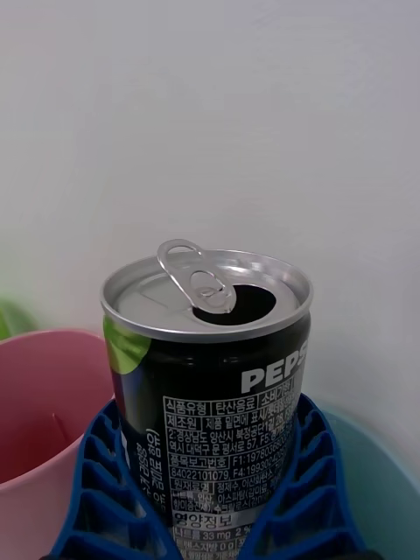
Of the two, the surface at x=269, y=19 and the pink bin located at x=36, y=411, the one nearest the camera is the surface at x=269, y=19.
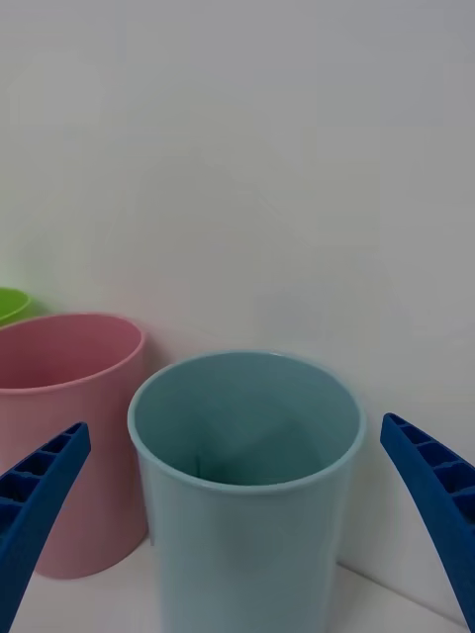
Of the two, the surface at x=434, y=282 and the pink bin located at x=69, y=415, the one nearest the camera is the surface at x=434, y=282.
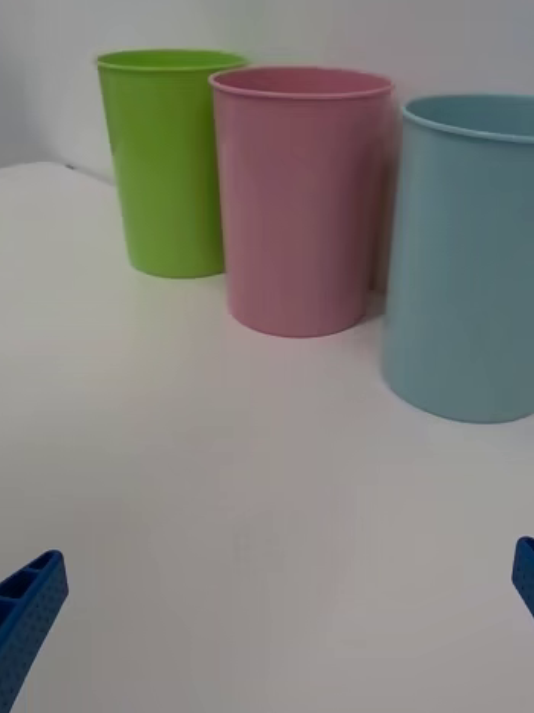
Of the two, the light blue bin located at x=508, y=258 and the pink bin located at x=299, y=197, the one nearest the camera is the light blue bin.
